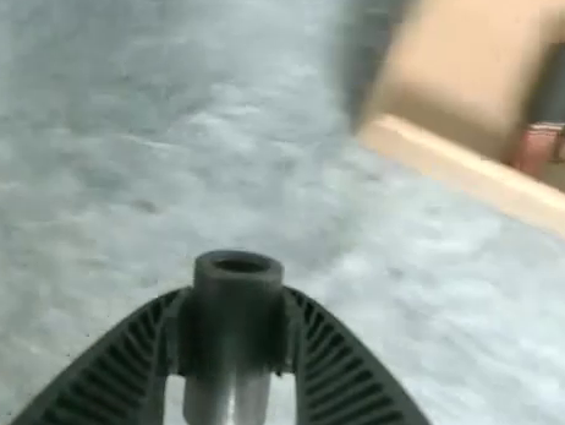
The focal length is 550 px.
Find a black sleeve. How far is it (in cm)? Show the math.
Pixel: (231, 366)
Endpoints: (175, 346), (288, 341)
Apparent size = sqrt((288 - 175)**2 + (346 - 341)**2) = 113 px
Real size ~ 2.4 cm
Distance = focal length * real size / apparent size = 550 * 2.4 / 113 = 11.7 cm
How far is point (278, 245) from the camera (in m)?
0.24
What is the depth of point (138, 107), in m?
0.24
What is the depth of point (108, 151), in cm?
23.8
